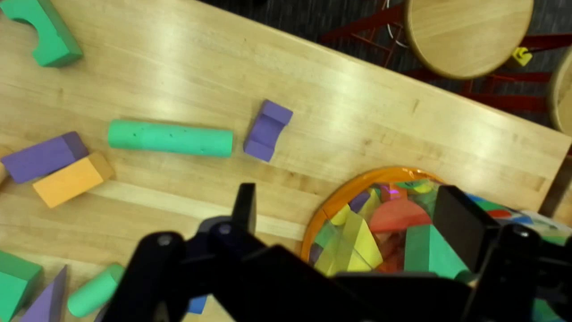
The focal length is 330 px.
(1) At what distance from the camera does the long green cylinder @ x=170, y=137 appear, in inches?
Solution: That's 16.4 in.
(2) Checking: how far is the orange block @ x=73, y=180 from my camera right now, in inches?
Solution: Its depth is about 16.3 in.
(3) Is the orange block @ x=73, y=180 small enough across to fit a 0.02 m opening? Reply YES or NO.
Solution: NO
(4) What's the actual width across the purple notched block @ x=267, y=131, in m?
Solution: Looks like 0.038 m.
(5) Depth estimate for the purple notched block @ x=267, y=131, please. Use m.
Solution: It's about 0.440 m away.
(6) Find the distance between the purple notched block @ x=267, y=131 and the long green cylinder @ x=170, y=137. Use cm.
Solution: Somewhere around 12.5 cm.
